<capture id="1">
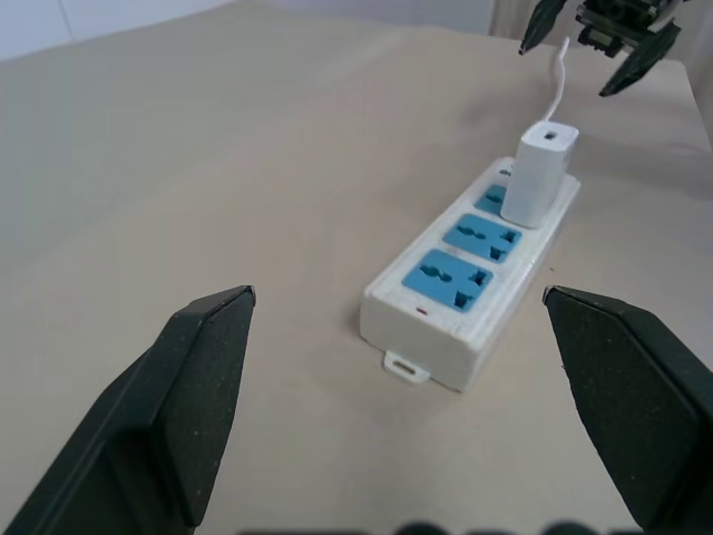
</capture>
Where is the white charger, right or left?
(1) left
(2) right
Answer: (2) right
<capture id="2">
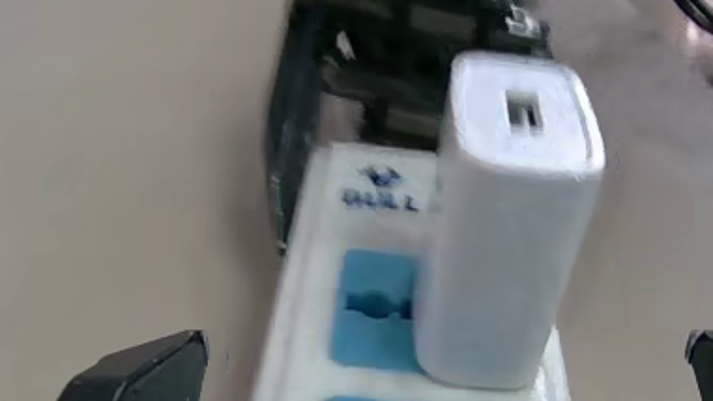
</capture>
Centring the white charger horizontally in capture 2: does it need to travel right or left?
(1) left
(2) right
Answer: (1) left
